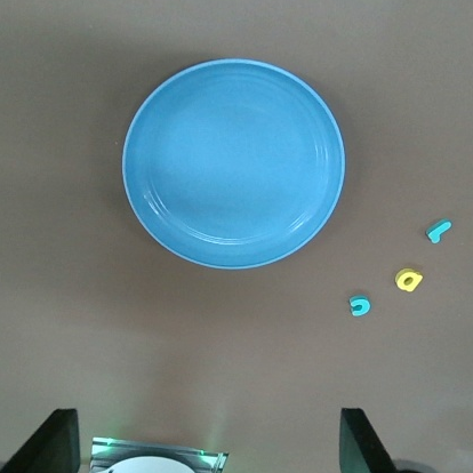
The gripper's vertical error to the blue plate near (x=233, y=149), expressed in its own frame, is 0.134 m up.
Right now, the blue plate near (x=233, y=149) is 0.287 m from the gripper tips.
